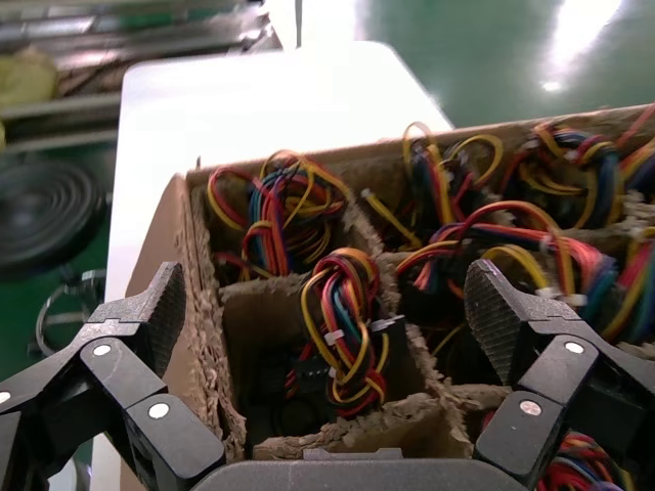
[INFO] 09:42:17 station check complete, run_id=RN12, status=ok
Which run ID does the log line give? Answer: The run ID is RN12.
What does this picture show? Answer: A black two-fingered gripper is held over a divided cardboard box filled with bundles of colourful wires, with a white surface and a green floor behind it.
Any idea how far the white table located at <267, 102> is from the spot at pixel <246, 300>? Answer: Close to 65 centimeters.
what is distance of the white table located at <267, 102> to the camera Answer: That's 82 centimeters.
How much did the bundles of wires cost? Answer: I can't tell their cost from the photo.
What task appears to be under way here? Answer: The gripper seems to be about to pick up a bundle of wires from a compartment, or to have just put one there.
